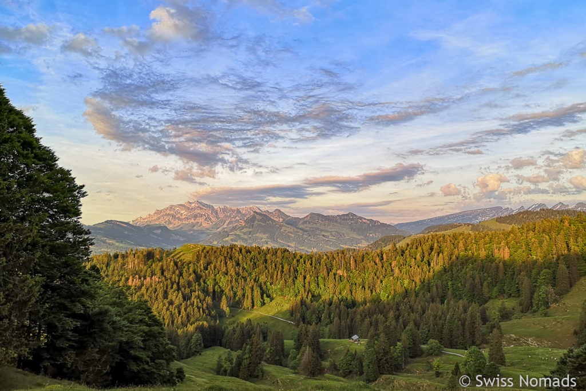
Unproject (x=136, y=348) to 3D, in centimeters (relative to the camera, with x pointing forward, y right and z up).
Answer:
(5425, -2494, -2444)

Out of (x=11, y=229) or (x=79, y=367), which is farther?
(x=79, y=367)

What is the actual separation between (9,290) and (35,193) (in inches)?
457

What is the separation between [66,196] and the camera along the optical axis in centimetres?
4259

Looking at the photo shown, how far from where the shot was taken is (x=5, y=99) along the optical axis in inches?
1518

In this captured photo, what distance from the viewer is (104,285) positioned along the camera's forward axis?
199ft

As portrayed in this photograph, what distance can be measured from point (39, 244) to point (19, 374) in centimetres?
1258

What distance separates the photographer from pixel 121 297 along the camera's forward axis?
64500 millimetres

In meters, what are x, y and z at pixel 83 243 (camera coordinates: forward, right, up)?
(43.34, -26.63, -6.12)

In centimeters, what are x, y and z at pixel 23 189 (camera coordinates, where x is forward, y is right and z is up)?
(3606, -2853, 67)

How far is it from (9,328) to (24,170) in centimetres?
1739

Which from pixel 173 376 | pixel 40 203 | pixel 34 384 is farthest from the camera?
pixel 173 376

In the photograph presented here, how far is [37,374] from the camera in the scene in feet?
121

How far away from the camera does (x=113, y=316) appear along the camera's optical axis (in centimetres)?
4597

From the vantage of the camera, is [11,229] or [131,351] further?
[131,351]

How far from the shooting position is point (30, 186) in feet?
125

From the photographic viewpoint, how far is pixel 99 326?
4406 centimetres

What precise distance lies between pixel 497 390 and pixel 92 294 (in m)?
62.9

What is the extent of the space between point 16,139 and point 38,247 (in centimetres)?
1196

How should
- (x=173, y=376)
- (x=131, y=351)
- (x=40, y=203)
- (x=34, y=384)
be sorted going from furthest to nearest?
(x=173, y=376) → (x=131, y=351) → (x=40, y=203) → (x=34, y=384)

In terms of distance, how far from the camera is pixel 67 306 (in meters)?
40.2

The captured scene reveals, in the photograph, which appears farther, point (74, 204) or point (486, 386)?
point (486, 386)

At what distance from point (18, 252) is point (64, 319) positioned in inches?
359
